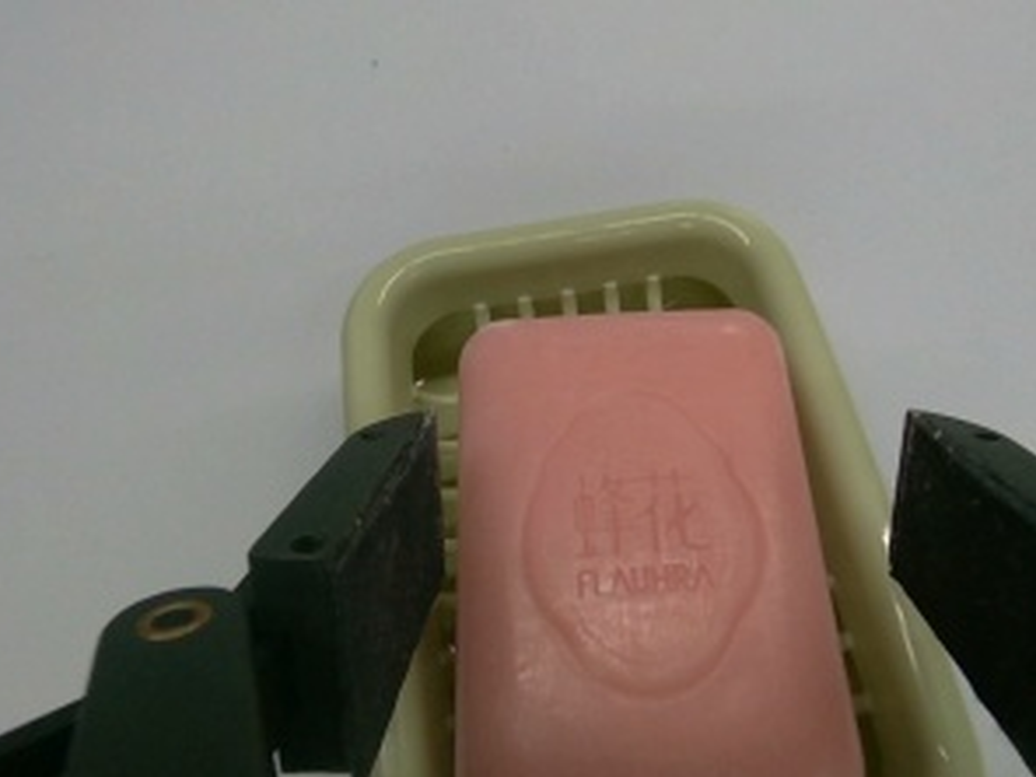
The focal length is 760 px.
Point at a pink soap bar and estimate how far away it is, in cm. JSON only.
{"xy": [656, 722], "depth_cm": 9.4}
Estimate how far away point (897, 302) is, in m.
0.173
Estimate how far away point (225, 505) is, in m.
0.153
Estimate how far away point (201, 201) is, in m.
0.187
